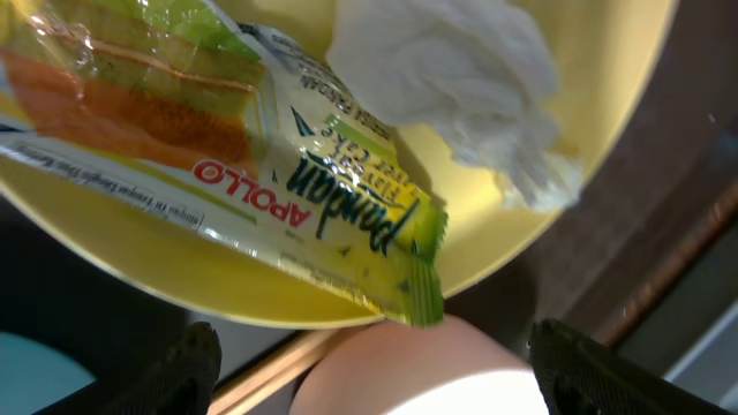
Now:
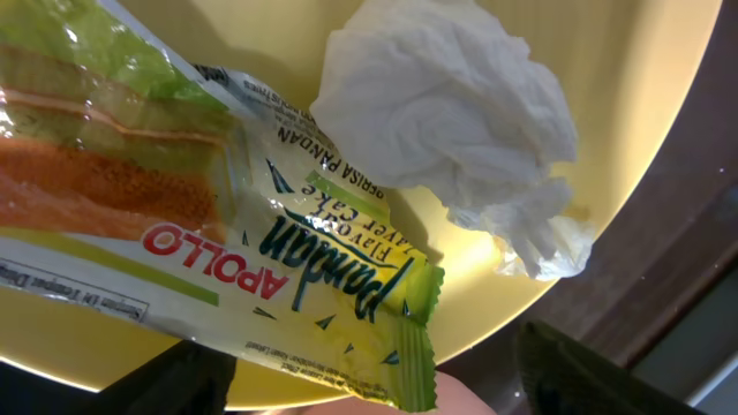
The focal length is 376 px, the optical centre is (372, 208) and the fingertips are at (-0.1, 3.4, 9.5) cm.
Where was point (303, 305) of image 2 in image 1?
[325, 235]
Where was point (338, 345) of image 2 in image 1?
[357, 270]
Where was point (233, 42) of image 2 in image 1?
[260, 3]
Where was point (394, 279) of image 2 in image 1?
[403, 218]
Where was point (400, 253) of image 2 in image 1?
[407, 193]
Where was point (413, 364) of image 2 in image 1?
[422, 293]
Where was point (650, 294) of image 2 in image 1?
[650, 241]
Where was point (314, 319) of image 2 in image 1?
[335, 247]
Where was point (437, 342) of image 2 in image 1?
[447, 279]
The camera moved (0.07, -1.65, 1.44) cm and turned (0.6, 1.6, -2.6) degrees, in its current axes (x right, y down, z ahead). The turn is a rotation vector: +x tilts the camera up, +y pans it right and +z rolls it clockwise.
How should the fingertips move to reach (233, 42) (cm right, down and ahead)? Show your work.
Same point in image 1: (260, 3)
Lens distortion: small
Corrected for the turn = (260, 3) rotated by (-0.6, -1.6, 2.6) degrees = (259, 1)
Shift in y = 1 - 42 = -41 px
Pixels from centre = 1 - 208 = -207 px
Depth = (focal length × move down - pixels from centre × move ahead) / shift = (376 × (-1.65) - (-207) × 1.44) / (-41) = (-620.4 - (-298.08)) / (-41) = -322.32 / (-41) = 7.9 cm
Right of the camera = (x - centre x) × depth / focal length = (233 - 372) × 7.9 / 376 = -2.9 cm
Down from the camera = (y - centre y) × depth / focal length = (42 - 208) × 7.9 / 376 = -3.5 cm
From the fingertips = (right, down, depth) - fingertips = (-2.9, -3.5, 7.9) - (-0.1, 3.4, 9.5) = (-2.8, -6.9, -1.6) cm
Would closing now pinch that exact spot? no
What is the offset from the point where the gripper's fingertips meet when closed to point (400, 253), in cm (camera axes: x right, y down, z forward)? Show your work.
Same point in image 1: (407, 193)
Lens distortion: small
Corrected for the turn = (407, 193) rotated by (-0.6, -1.6, 2.6) degrees = (397, 198)
Shift in y = 198 - 253 = -55 px
Pixels from centre = 198 - 208 = -10 px
Depth = (focal length × move down - pixels from centre × move ahead) / shift = (376 × (-1.65) - (-10) × 1.44) / (-55) = (-620.4 - (-14.4)) / (-55) = -606 / (-55) = 11.0 cm
Right of the camera = (x - centre x) × depth / focal length = (400 - 372) × 11.0 / 376 = 0.8 cm
Down from the camera = (y - centre y) × depth / focal length = (253 - 208) × 11.0 / 376 = 1.3 cm
From the fingertips = (right, down, depth) - fingertips = (0.8, 1.3, 11.0) - (-0.1, 3.4, 9.5) = (0.9, -2.1, 1.5) cm
Would closing now pinch that exact spot? no
